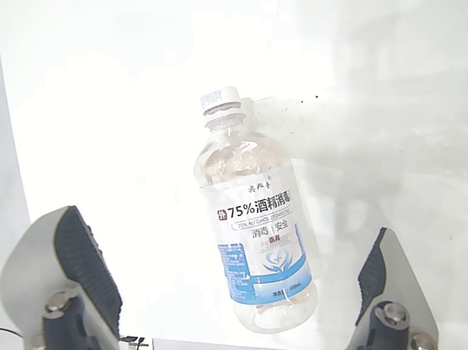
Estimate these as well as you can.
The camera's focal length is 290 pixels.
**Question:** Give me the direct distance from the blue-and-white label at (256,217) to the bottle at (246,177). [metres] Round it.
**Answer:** 0.03m

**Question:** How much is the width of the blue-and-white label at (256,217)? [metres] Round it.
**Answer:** 0.06m

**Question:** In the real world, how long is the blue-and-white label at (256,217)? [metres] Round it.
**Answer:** 0.09m

